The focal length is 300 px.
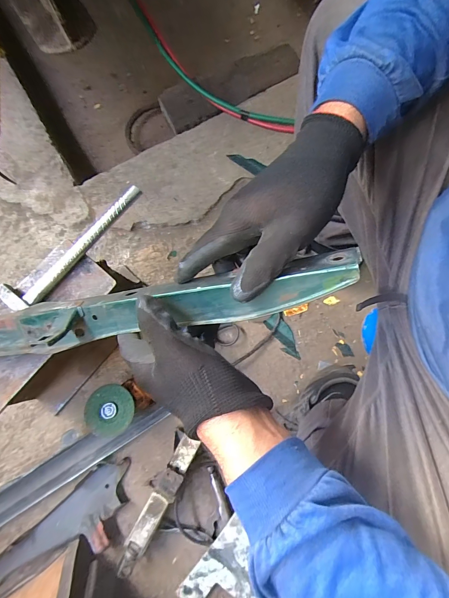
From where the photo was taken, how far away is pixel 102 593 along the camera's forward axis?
0.60 meters

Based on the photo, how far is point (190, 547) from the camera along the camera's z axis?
650 mm

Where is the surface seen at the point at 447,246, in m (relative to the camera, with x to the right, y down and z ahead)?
(0.215, -0.052, 0.290)

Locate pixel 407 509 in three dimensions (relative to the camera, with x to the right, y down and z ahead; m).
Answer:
(0.158, 0.180, 0.272)

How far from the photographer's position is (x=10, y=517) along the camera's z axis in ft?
2.19

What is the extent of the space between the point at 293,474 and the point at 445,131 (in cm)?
36.8

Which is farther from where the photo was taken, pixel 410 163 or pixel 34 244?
pixel 34 244

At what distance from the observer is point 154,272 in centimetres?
76.0

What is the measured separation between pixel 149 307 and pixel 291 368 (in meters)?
0.53

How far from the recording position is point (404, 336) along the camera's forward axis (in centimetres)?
35.2

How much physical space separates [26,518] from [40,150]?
0.87 metres

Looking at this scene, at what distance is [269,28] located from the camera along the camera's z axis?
1021 mm

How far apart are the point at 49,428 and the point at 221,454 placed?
0.65 meters

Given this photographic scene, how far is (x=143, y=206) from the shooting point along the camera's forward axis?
77.0cm

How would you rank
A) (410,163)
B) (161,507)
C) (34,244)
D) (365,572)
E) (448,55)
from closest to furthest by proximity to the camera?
(365,572)
(448,55)
(410,163)
(161,507)
(34,244)

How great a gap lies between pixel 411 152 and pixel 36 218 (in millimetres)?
818

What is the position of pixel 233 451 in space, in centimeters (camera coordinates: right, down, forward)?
(0.7, 10.4, 21.4)

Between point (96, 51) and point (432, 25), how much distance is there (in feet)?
3.67

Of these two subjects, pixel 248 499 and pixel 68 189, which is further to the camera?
pixel 68 189

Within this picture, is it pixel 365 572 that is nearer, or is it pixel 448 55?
pixel 365 572

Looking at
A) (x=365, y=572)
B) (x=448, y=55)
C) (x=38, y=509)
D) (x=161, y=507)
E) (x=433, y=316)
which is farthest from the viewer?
(x=38, y=509)

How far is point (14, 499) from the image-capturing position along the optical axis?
67.4cm

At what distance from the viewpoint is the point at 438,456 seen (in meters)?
0.29
